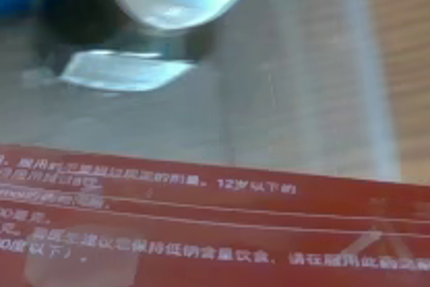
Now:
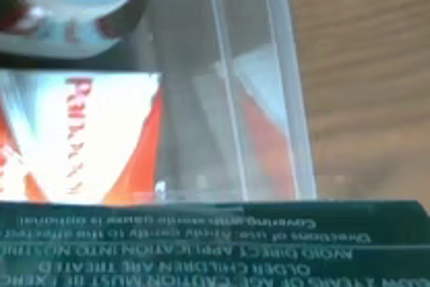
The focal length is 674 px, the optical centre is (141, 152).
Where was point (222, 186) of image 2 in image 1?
hidden
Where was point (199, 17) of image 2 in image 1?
[257, 51]
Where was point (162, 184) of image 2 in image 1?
hidden
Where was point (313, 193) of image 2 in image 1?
hidden
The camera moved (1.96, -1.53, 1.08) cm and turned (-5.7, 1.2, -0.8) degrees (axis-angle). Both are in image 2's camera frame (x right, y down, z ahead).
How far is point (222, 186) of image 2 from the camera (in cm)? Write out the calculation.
In image 1: hidden, so can't triangulate
Estimated depth: about 25.9 cm
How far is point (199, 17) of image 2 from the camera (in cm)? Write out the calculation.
In image 1: (257, 51)
Lens distortion: small
Corrected for the turn = (257, 51) rotated by (5.7, -1.2, 0.8) degrees = (247, -17)
Parallax in x = 247 - 199 = 48 px
Pixels from centre = 247 - 141 = 106 px
Depth = (focal length * move right - pixels from centre * move ahead) / parallax = (674 * 1.96 - 106 * 1.08) / 48 = (1321.04 - 114.48) / 48 = 1206.56 / 48 = 25.1 cm
